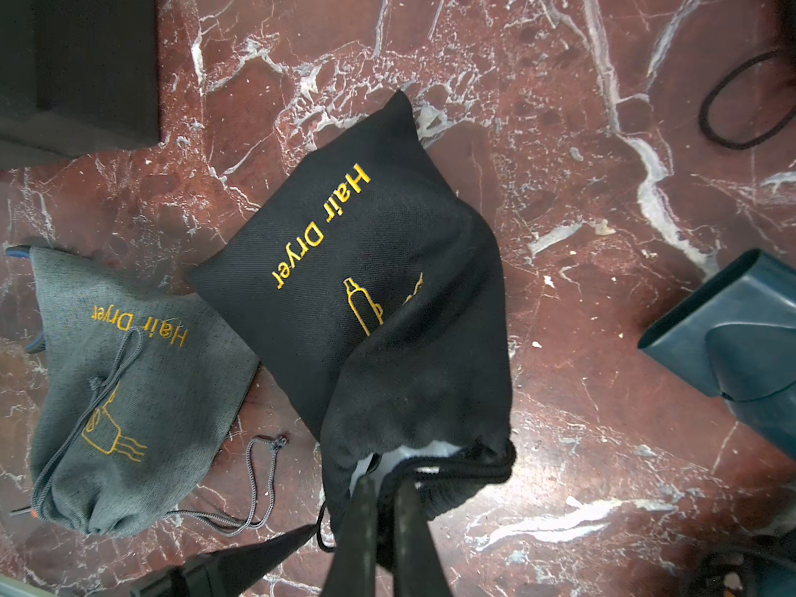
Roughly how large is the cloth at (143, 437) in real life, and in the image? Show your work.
Actual size: about 18.7 cm
Opposite edges: (143, 289), (143, 529)
Size in pixels = 529 - 289 = 240 px
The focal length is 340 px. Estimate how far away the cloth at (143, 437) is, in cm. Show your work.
Depth = focal length * actual size / size in pixels = 340 * 18.7 / 240 = 26.5 cm
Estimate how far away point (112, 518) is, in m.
0.272
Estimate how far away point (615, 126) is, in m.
0.208
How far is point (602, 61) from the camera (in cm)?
20.9
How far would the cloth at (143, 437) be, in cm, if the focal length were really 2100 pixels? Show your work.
Depth = focal length * actual size / size in pixels = 2100 * 18.7 / 240 = 163.6 cm
